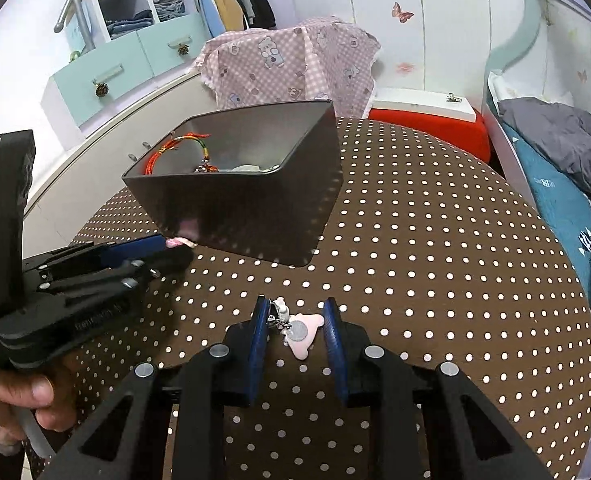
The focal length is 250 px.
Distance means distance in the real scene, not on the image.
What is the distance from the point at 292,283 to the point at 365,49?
129.6 centimetres

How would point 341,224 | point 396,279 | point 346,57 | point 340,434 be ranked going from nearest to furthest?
point 340,434 < point 396,279 < point 341,224 < point 346,57

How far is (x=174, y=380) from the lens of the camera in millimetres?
61

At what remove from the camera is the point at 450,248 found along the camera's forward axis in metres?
0.134

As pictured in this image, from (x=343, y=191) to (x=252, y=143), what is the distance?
3.49 inches

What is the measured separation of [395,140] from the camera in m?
0.220

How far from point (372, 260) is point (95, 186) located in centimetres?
79.9

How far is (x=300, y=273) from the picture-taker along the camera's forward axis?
147 millimetres

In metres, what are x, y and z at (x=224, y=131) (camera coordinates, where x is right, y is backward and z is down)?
(-0.063, -0.202, -0.097)

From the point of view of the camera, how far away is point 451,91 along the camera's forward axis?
1.053 metres

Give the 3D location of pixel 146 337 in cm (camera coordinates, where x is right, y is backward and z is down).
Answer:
(-9.9, -13.7, 6.5)

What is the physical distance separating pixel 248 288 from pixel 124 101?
935 millimetres

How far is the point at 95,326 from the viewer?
7.7 centimetres

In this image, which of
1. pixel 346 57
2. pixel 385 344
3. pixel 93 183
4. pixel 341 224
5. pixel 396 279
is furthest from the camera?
pixel 346 57

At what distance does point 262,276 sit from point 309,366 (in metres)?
0.063

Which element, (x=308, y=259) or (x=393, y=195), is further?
(x=393, y=195)

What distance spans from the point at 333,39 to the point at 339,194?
98.1cm

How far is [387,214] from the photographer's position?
0.534 feet

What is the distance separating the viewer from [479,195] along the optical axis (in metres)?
0.155

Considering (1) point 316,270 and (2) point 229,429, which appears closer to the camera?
(2) point 229,429

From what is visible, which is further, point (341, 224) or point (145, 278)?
point (341, 224)

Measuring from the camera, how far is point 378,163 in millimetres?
201

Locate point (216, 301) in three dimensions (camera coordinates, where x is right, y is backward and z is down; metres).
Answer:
(-0.049, -0.146, 0.038)
